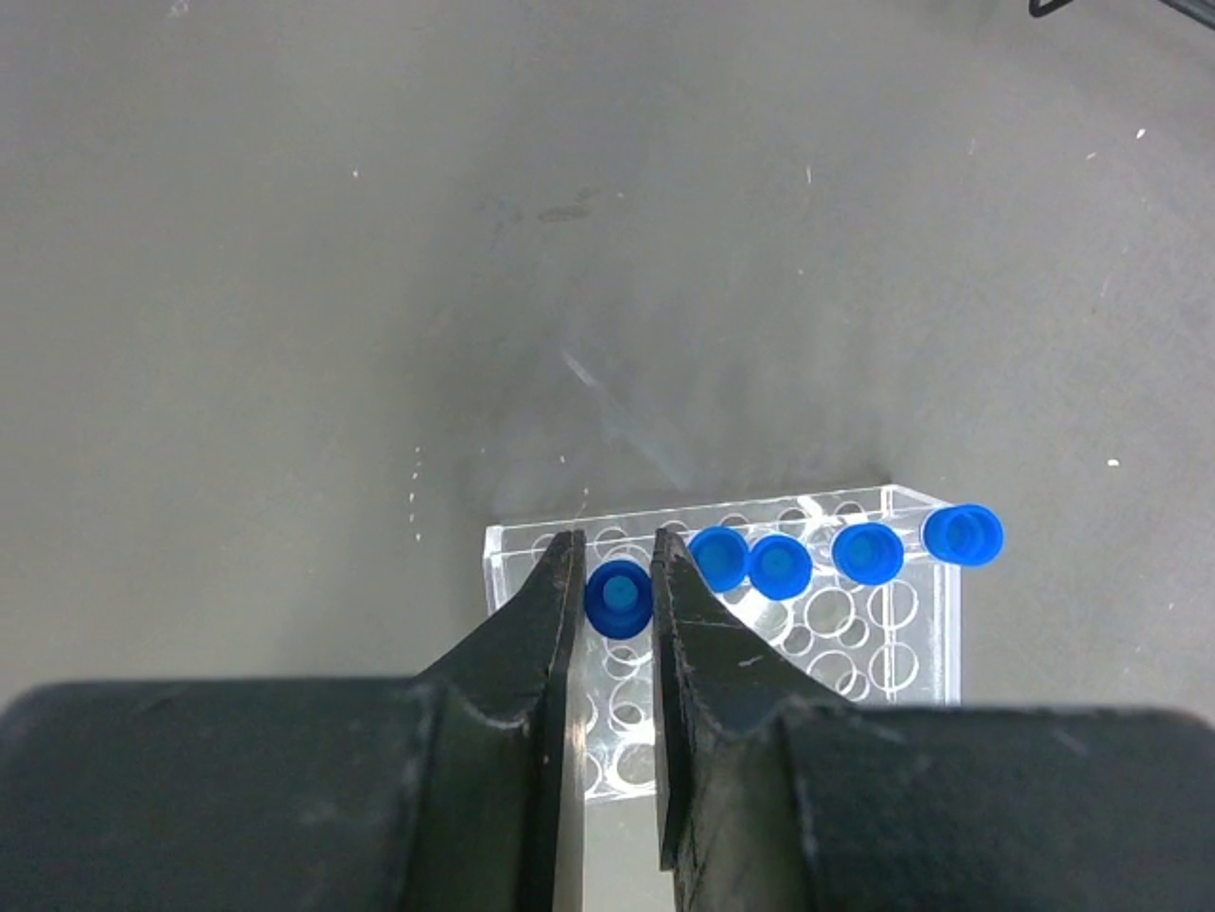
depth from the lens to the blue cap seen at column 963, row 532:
6 inches
